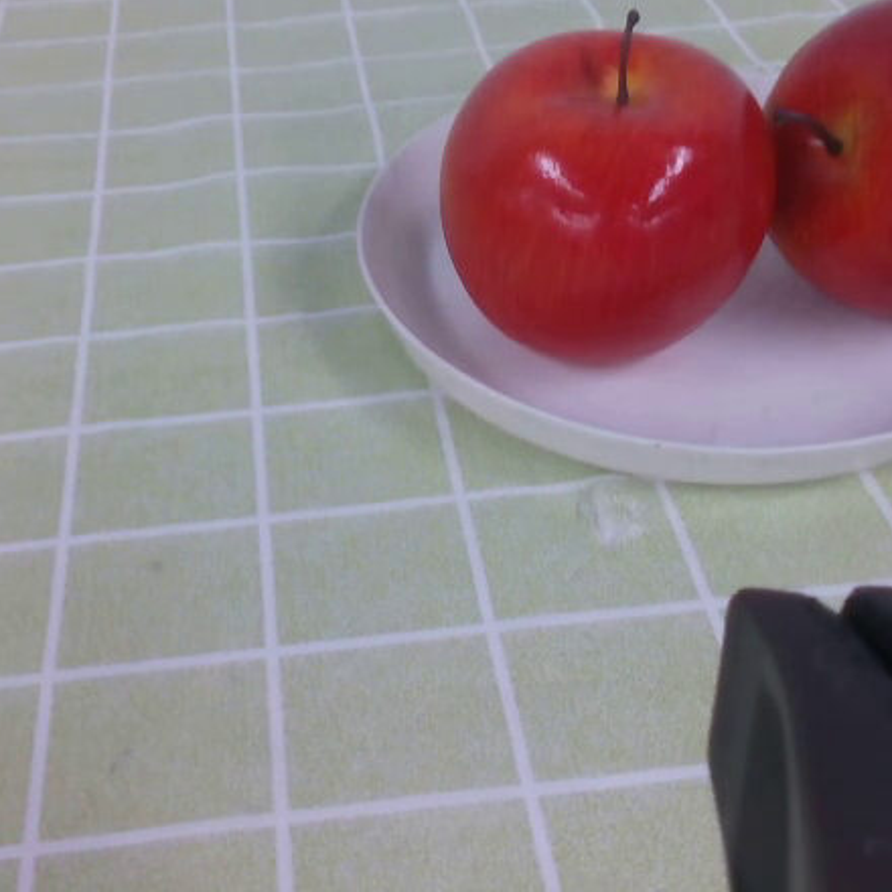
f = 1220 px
The real-world width of the apple at (605, 195) is close to 3.1 in.
From the apple at (605, 195) to the white plate at (720, 418) it is 2.7 in.
The estimated depth of the apple at (605, 195) from the camera is 10.9 in.
